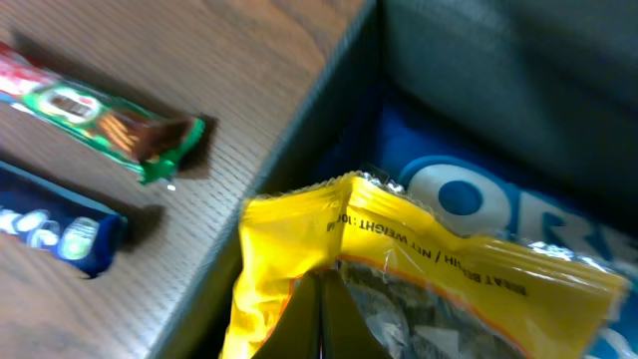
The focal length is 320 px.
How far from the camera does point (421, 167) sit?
0.329 feet

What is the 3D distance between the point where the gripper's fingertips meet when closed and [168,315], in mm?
112

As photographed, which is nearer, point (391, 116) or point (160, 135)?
point (391, 116)

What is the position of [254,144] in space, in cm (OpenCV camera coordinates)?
(-2.9, -1.6, 15.3)

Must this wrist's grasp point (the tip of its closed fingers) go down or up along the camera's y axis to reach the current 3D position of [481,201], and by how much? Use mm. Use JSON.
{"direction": "up", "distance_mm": 28}

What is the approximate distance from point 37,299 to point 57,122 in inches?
4.49

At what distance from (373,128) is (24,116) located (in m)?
0.196

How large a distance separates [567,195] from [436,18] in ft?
0.243

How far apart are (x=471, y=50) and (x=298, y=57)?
0.309ft

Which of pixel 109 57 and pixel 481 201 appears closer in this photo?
pixel 481 201

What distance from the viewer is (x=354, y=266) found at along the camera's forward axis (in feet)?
0.303

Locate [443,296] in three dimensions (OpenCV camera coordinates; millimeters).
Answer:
(35, 33, 90)

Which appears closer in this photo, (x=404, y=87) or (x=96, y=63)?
(x=404, y=87)

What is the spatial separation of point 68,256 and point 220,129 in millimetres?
89

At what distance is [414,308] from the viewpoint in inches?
3.57

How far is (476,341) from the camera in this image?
0.088 m

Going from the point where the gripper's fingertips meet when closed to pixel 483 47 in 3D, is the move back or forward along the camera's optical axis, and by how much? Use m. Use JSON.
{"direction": "back", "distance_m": 0.032}

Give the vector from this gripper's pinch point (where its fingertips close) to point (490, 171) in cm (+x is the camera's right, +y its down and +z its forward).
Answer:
(5.3, -3.7, 0.3)

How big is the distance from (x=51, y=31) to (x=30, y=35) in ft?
0.046

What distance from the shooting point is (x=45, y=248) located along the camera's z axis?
146mm

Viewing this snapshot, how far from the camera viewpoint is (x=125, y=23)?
6.43 inches

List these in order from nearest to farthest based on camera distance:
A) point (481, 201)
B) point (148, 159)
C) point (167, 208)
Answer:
point (481, 201)
point (148, 159)
point (167, 208)

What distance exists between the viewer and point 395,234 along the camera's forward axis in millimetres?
89

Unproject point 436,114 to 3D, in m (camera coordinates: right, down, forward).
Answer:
(0.039, -0.021, 0.104)

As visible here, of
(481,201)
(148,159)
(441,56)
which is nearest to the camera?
(441,56)

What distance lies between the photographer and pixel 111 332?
0.576ft

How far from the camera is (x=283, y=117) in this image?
0.149m
